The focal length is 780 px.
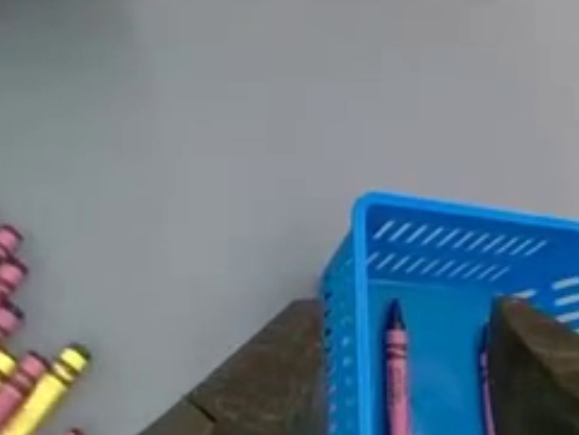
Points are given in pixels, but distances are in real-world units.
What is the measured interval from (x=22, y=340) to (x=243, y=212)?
3.74 inches

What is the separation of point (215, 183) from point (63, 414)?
0.103m

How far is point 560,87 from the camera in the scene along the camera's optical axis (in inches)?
15.82

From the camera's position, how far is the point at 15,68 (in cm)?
29.8

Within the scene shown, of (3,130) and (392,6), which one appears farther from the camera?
(392,6)

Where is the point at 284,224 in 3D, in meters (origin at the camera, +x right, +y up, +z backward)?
(-0.001, -0.003, -0.318)

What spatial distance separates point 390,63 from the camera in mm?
365

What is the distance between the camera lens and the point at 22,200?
0.932 feet

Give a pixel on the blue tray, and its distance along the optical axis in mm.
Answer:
(469, 373), 326 mm

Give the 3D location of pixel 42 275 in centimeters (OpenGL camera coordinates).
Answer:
(-8.6, -2.0, -27.8)

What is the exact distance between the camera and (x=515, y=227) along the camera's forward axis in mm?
294

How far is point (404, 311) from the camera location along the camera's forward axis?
0.325m

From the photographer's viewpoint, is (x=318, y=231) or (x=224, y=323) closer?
(x=224, y=323)

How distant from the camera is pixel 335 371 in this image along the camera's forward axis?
28.0 cm

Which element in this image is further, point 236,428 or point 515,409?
point 515,409

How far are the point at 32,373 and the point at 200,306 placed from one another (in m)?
0.063

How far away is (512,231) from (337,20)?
13.3 cm

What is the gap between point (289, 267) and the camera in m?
0.313
